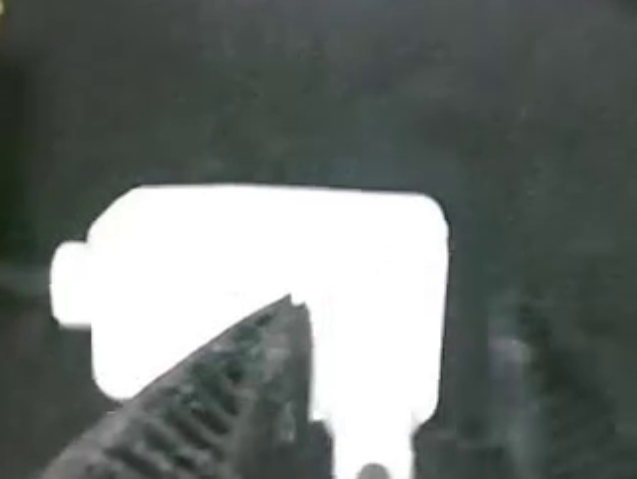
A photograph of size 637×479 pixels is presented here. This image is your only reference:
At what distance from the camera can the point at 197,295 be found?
13.2 centimetres

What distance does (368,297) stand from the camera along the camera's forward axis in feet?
0.416

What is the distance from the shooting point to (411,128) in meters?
0.129

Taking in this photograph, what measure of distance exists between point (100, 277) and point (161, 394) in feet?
0.102

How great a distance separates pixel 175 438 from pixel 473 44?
0.216 ft

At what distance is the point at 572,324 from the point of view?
5.32 inches

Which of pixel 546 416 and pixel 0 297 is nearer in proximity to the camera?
pixel 546 416

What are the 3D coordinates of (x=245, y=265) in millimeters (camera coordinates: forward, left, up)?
(129, 10, -4)

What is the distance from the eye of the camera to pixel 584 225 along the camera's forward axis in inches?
5.12

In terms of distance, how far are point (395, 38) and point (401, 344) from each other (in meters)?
0.043

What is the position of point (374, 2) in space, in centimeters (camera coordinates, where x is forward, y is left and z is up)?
(12.4, -0.8, 3.3)

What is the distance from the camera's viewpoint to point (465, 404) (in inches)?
5.56

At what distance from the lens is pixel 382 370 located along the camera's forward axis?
4.83 inches

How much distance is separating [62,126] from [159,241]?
0.024m

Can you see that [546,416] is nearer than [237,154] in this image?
Yes

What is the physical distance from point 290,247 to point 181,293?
1.8cm

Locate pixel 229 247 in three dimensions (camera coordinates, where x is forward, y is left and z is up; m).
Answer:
(0.129, 0.013, -0.001)

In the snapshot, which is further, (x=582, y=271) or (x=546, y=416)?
(x=582, y=271)

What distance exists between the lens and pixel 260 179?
0.134m

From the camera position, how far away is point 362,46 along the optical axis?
12.6 cm

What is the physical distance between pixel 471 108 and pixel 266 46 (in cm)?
3.0
